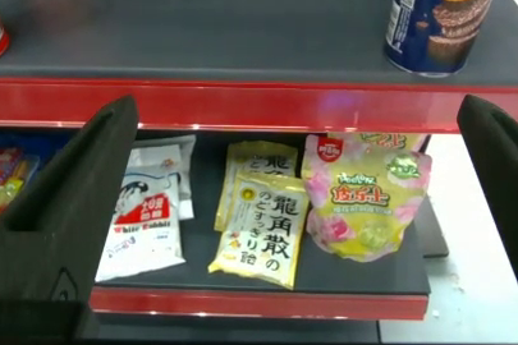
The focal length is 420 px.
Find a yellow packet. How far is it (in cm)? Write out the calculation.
Position in the image: (257, 253)
Endpoints: (229, 220), (300, 235)
Span in the image = sqrt((300 - 229)^2 + (235 - 220)^2) = 73 px
Actual span ≈ 12.1 cm
Depth = focal length * actual span / span in the image = 420 * 12.1 / 73 = 69.6 cm
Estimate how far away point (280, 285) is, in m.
0.648
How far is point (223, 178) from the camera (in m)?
0.799
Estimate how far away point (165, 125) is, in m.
0.340
